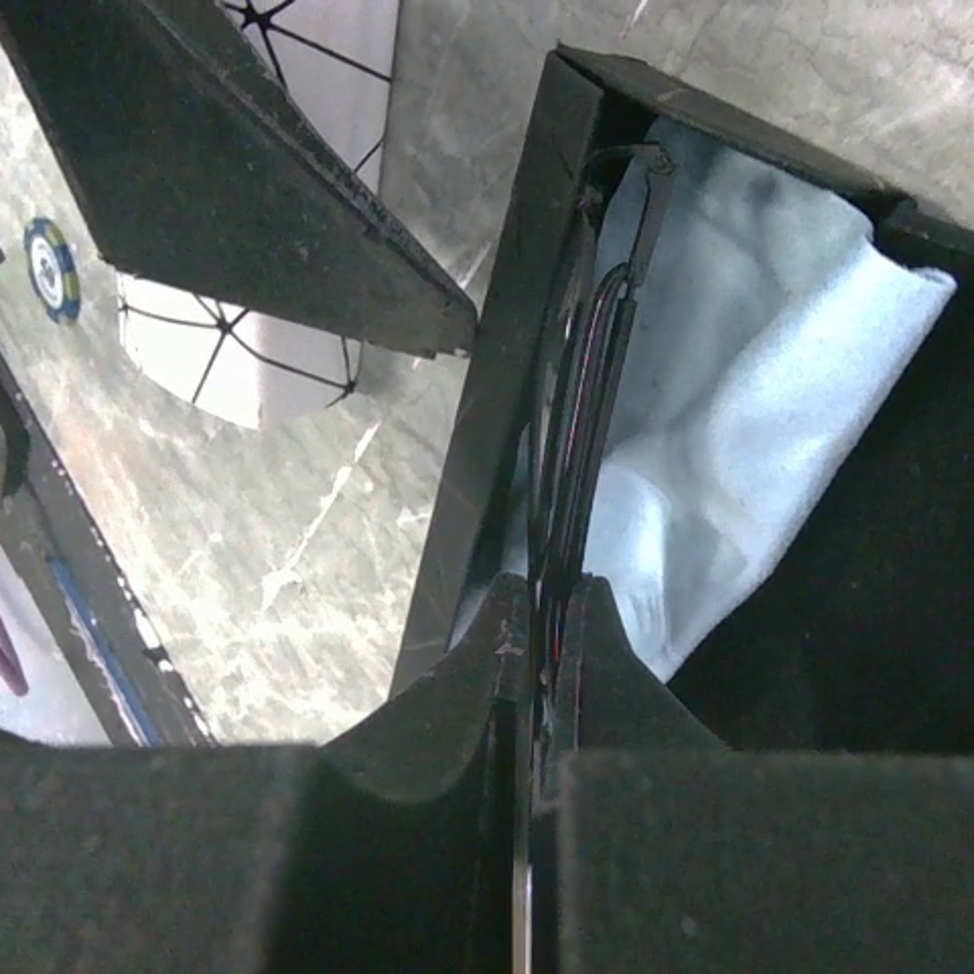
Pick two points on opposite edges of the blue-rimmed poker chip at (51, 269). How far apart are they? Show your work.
True size ≈ 3.9 cm
Opposite edges: (38, 217), (65, 322)
Size in the image = √((65 − 38)² + (322 − 217)²) = 108 px
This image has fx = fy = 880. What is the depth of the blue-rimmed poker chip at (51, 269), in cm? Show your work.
Distance from the camera = focal length × true size ÷ size in the image = 880 × 3.9 ÷ 108 = 31.8 cm
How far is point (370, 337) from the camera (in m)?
0.160
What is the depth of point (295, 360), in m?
0.203
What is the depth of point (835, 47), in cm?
12.6
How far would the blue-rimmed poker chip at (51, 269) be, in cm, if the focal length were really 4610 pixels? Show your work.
Distance from the camera = focal length × true size ÷ size in the image = 4610 × 3.9 ÷ 108 = 166.5 cm
